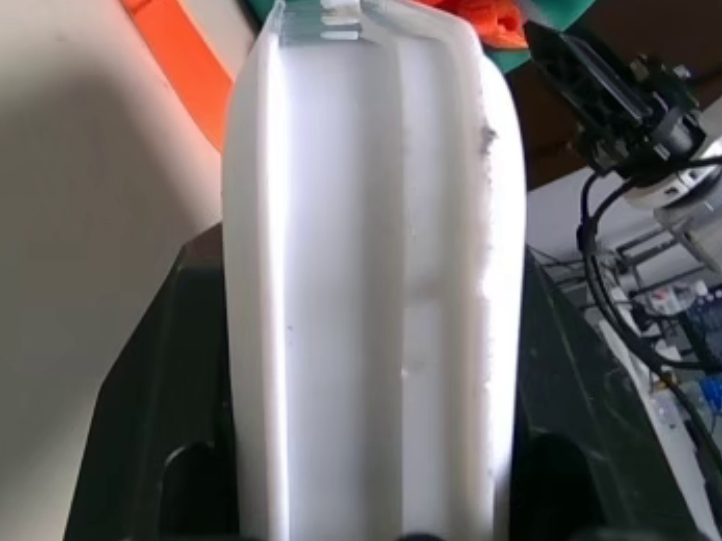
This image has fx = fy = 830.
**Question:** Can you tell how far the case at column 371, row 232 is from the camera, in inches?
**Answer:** 3.1

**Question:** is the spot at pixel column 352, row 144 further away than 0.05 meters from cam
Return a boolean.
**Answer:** true

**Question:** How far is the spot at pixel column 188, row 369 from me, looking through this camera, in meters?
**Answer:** 0.086

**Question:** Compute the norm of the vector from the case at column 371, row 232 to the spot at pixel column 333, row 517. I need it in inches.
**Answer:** 1.1

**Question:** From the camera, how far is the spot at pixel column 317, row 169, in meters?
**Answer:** 0.078

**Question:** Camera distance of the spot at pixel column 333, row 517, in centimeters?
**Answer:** 7.8

